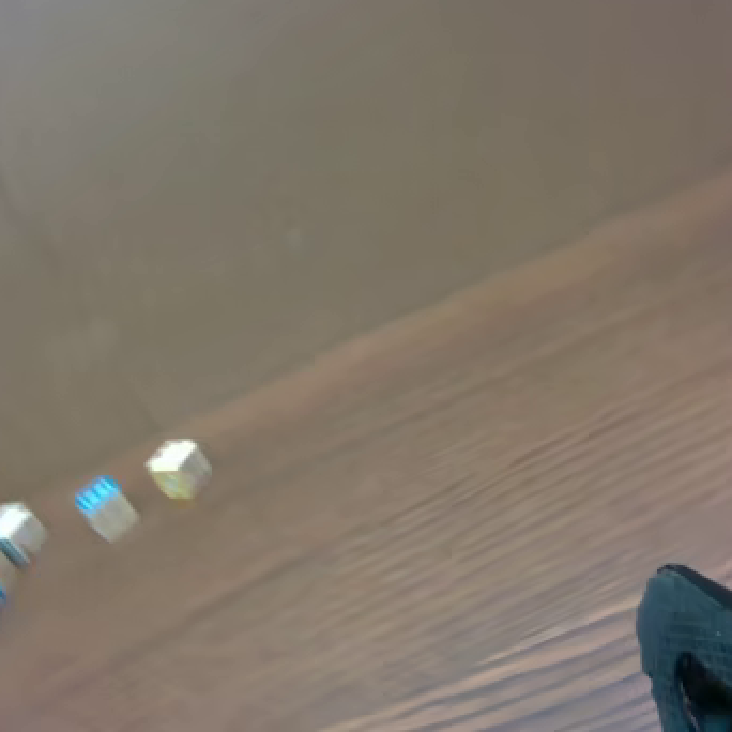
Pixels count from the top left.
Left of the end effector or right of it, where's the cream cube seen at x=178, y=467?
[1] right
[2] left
2
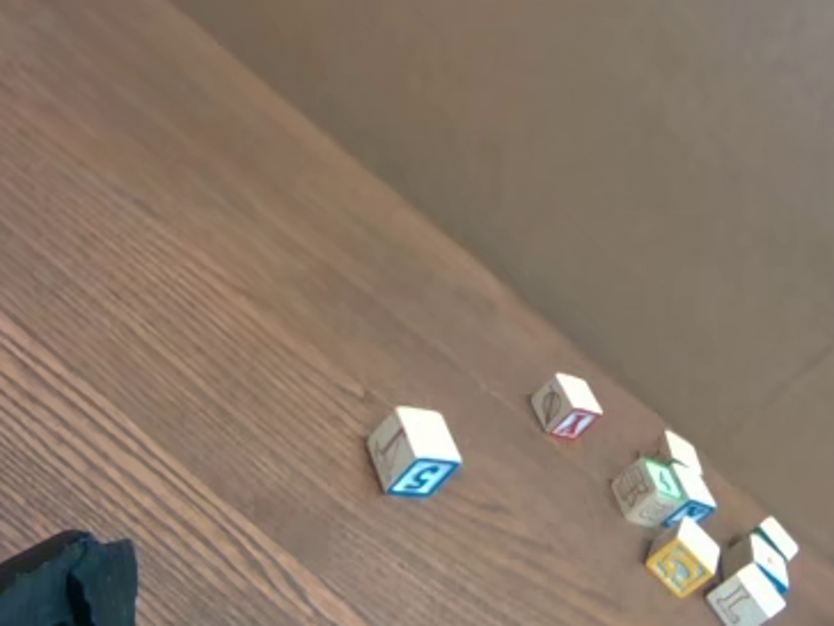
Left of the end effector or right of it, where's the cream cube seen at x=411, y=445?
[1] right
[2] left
2
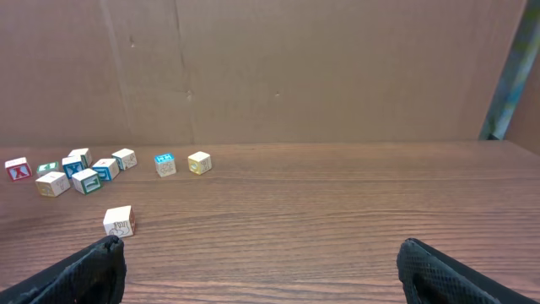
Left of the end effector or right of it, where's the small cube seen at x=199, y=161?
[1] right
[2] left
2
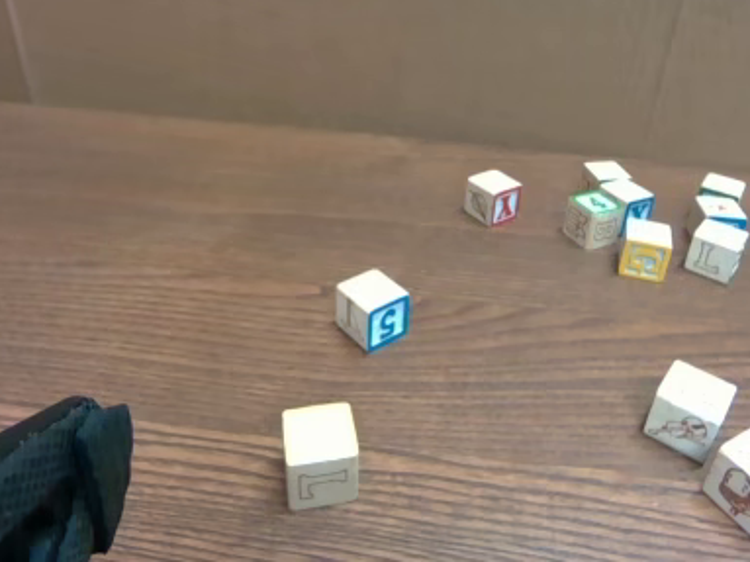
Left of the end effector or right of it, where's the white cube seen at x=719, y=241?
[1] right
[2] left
1
